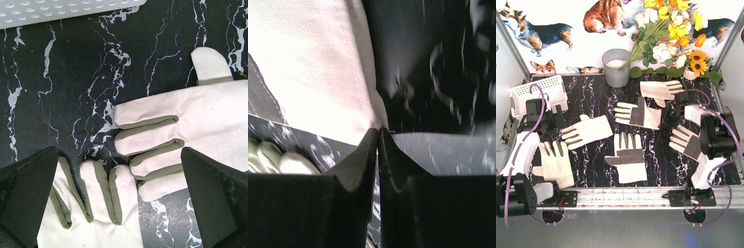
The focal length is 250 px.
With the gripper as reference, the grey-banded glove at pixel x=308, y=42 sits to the left.
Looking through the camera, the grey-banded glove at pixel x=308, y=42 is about 5.2 inches away.
